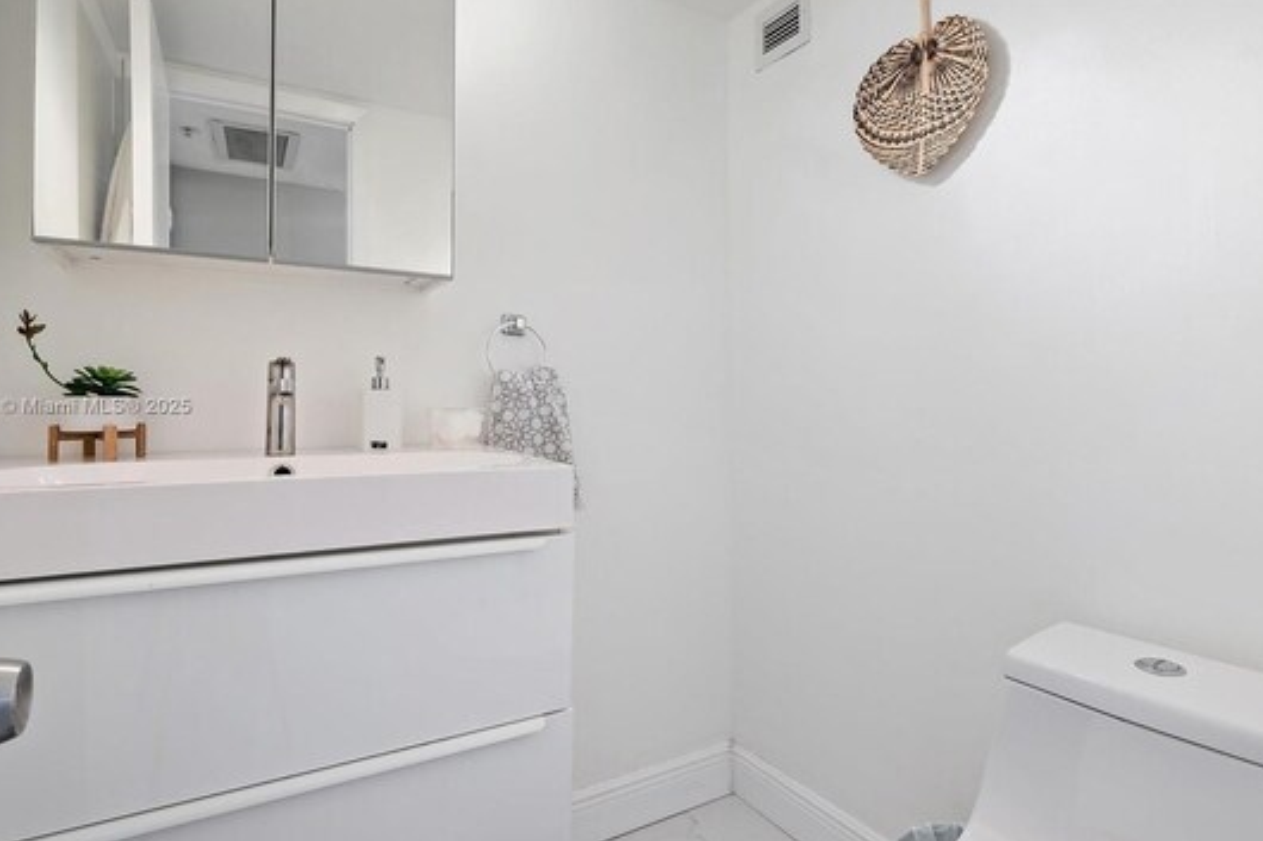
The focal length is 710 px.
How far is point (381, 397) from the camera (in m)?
1.480
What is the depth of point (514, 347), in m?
1.708
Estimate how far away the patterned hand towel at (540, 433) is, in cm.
164.4
